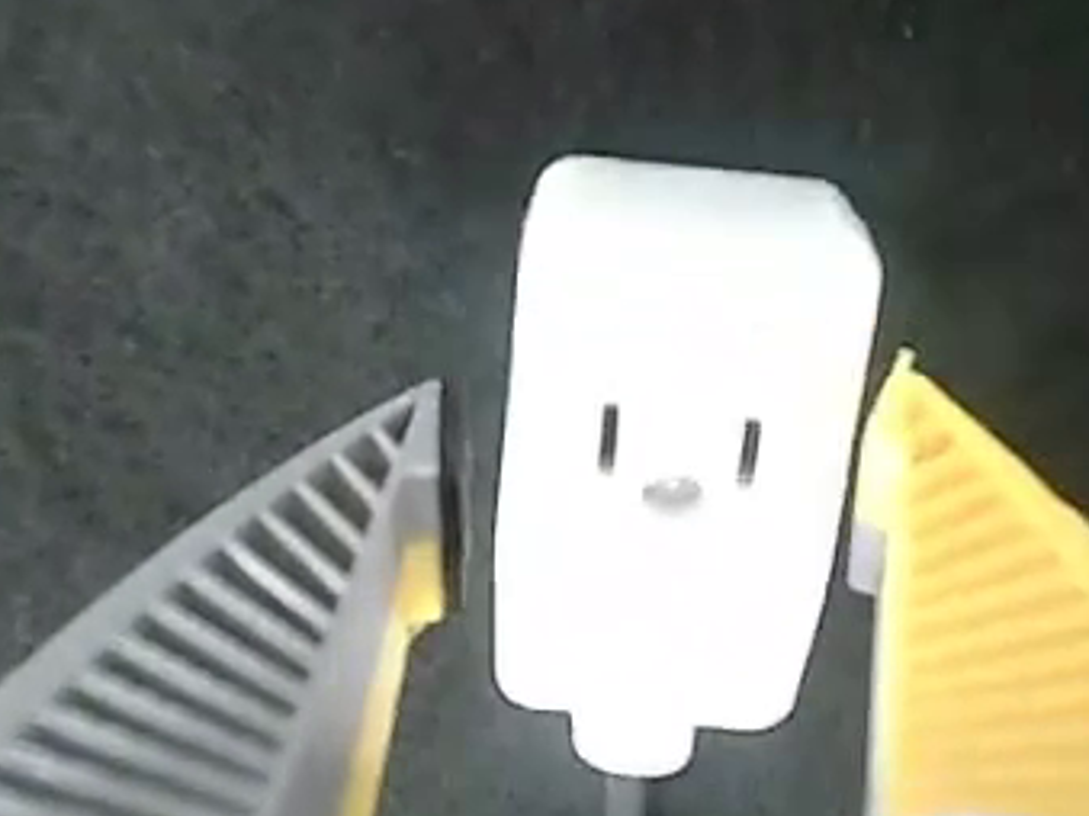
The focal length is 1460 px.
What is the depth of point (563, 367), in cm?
12.0
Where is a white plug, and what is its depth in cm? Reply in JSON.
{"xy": [692, 326], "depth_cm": 11.8}
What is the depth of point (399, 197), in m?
0.145
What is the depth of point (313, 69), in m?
0.143
